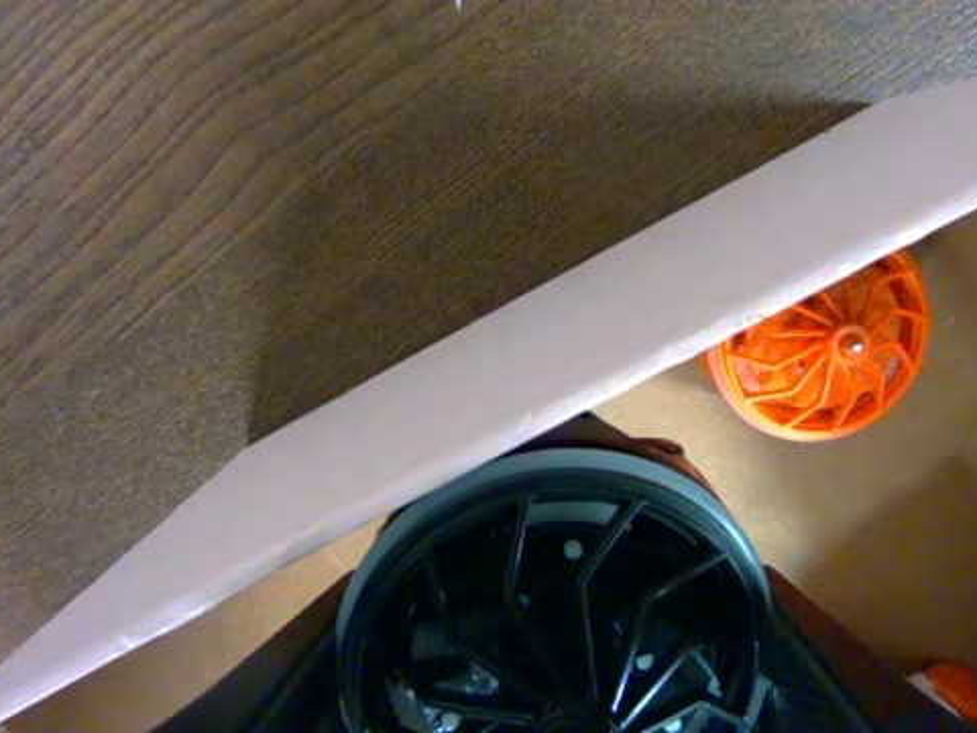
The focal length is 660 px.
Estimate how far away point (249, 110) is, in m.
0.158
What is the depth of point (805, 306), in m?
0.151
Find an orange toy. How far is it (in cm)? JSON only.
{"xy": [815, 369], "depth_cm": 15.7}
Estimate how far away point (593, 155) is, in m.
0.164
